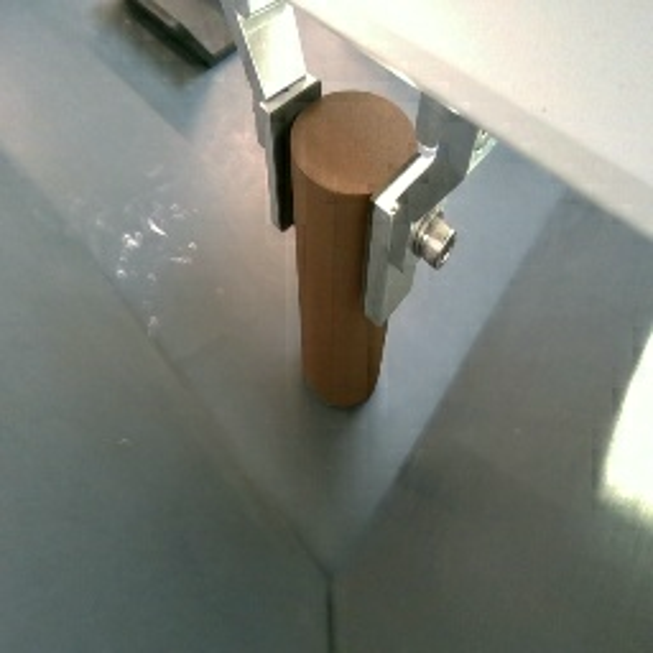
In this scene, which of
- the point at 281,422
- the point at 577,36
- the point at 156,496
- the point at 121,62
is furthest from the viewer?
the point at 121,62

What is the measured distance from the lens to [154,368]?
182mm

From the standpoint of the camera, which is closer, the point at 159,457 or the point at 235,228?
the point at 159,457

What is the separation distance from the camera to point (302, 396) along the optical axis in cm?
19.9

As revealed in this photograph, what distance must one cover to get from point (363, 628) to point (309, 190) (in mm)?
130

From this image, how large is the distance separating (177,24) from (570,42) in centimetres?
27.8

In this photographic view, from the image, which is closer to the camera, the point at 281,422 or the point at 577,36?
the point at 577,36

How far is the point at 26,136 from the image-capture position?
269mm

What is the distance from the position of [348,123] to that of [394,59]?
0.128 ft

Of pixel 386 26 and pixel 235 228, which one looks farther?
pixel 235 228

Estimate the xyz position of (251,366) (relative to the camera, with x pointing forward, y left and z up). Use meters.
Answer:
(0.205, 0.035, -0.015)

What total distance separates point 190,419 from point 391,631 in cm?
10.7

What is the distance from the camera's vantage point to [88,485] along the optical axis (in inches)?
4.97

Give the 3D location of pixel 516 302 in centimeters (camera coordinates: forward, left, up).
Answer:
(22.6, -11.2, 1.0)

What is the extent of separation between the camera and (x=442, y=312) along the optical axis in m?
0.223

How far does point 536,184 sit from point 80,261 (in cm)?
28.4

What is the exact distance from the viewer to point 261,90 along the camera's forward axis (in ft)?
0.398

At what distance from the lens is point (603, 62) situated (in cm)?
6.1

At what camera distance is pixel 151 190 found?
0.252 meters

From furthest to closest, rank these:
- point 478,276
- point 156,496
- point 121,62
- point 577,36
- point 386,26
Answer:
point 121,62
point 478,276
point 156,496
point 386,26
point 577,36

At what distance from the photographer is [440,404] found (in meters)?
0.200

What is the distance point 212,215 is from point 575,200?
0.237 meters

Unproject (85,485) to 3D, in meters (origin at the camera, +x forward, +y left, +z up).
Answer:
(0.126, 0.075, -0.038)
